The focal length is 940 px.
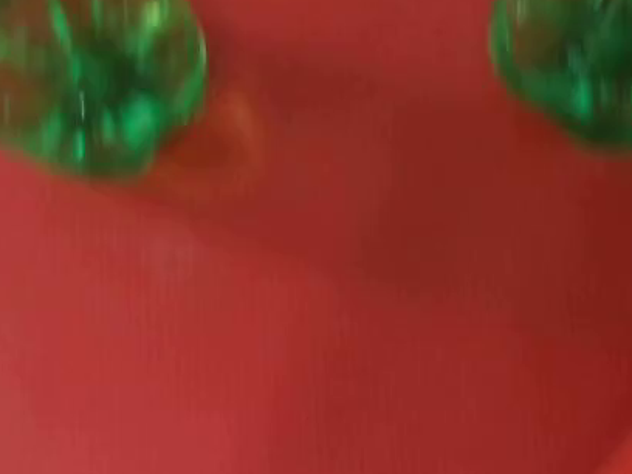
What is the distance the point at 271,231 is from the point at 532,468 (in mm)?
89

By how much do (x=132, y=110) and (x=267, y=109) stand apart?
38 mm

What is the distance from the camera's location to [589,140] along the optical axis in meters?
0.241

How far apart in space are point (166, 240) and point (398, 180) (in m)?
0.063

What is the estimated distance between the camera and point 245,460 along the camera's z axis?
8.93 inches

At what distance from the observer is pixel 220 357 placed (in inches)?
9.32

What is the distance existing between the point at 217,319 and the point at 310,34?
0.275 ft

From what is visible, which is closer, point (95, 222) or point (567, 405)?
point (567, 405)

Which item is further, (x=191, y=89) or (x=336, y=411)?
(x=191, y=89)

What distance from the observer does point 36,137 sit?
0.233 metres

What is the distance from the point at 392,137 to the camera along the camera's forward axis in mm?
252

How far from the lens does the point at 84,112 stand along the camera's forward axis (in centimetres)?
22.9

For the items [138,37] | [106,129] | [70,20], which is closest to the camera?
[70,20]

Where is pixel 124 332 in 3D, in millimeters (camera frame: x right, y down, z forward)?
(-49, 24, 242)

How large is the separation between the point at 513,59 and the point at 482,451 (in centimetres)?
9.6

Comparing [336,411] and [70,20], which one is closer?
[70,20]

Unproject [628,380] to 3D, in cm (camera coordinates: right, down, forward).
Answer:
(7.5, 3.4, 22.2)

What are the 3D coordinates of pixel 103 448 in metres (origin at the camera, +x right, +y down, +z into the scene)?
(-0.052, 0.052, 0.232)

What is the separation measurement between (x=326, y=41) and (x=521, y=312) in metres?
0.093

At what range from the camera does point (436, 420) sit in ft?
0.736

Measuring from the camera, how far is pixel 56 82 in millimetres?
214

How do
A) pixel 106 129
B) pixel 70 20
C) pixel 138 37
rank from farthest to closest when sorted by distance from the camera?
1. pixel 106 129
2. pixel 138 37
3. pixel 70 20

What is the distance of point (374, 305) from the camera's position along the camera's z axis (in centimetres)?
23.6
